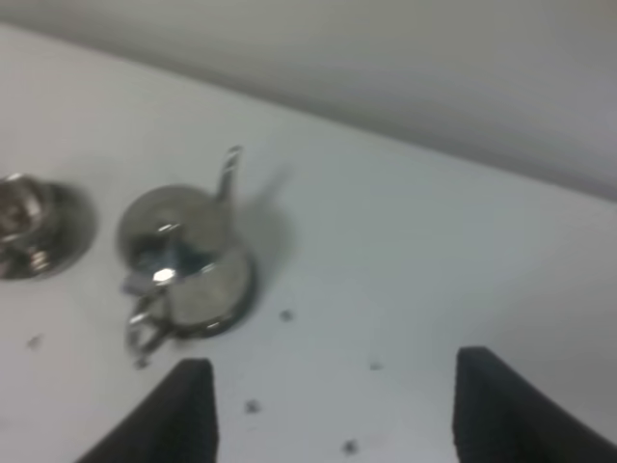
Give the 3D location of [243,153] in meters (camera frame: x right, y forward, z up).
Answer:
(-0.060, 0.517, 0.070)

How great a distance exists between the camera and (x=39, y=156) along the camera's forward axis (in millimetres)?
519

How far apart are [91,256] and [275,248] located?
0.478 ft

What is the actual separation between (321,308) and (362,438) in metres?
0.097

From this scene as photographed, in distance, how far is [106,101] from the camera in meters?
0.550

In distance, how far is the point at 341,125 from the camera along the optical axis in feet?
1.744

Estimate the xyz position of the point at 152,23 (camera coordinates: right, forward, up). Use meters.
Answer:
(-0.154, 0.575, 0.203)

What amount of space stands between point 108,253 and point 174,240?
0.131 m

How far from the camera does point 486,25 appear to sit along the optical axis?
17.07 inches

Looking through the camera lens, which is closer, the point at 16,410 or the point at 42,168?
the point at 16,410

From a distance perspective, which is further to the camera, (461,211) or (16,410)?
(461,211)

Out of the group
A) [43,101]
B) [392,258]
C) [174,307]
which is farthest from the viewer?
[43,101]

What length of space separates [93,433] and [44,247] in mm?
148

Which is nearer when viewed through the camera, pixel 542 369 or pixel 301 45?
pixel 542 369

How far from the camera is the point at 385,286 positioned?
1.473 ft

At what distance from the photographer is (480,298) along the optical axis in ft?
1.456

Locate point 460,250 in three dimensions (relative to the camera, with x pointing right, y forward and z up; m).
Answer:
(0.118, 0.465, -0.014)

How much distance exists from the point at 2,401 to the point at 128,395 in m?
0.088

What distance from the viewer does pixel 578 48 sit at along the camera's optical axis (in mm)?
423

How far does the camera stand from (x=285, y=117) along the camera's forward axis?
53.7 cm

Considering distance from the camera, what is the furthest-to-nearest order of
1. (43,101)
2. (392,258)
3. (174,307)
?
(43,101) → (392,258) → (174,307)

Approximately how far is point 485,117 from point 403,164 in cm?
8.4

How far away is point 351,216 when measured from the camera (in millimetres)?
482
